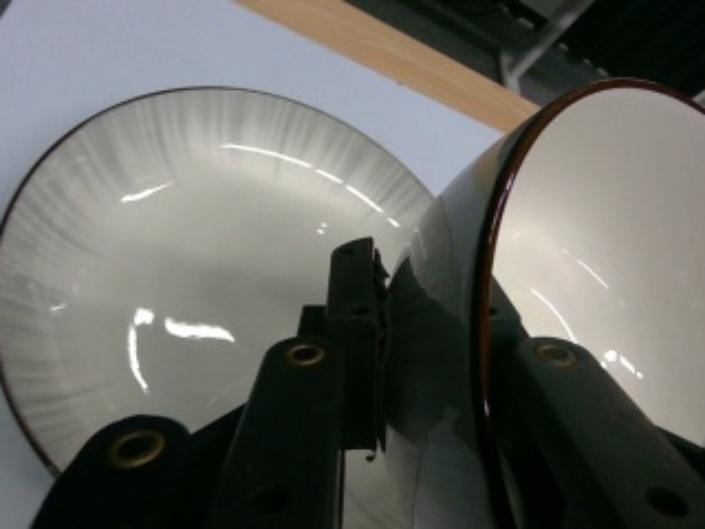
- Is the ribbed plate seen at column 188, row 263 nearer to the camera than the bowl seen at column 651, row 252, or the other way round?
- The bowl
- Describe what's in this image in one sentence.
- A black gripper is holding a dark-rimmed bowl or cup by its side, next to a shiny pale plate or shallow dish on a white table with a wooden edge.
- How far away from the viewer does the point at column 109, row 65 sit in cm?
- 21.5cm
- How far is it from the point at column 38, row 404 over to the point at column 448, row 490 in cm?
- 11.4cm
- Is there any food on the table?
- No, there's no food in view.
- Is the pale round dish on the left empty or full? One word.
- Empty
